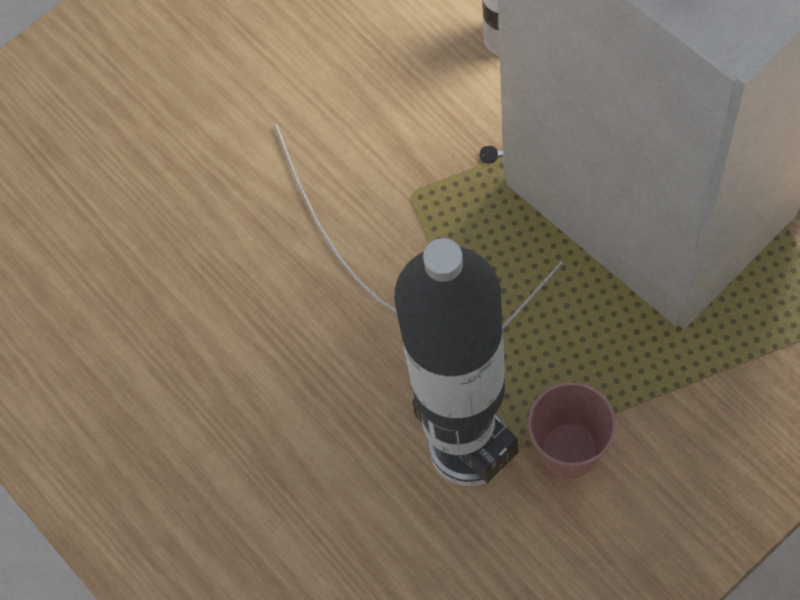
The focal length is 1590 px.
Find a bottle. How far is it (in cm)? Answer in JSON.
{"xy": [452, 335], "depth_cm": 128.3}
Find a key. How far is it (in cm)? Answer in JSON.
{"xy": [489, 154], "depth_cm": 182.6}
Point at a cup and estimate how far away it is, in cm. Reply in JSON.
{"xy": [571, 428], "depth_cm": 169.4}
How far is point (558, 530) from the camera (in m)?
1.66
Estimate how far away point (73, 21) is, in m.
1.94
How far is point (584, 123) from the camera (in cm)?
152.2
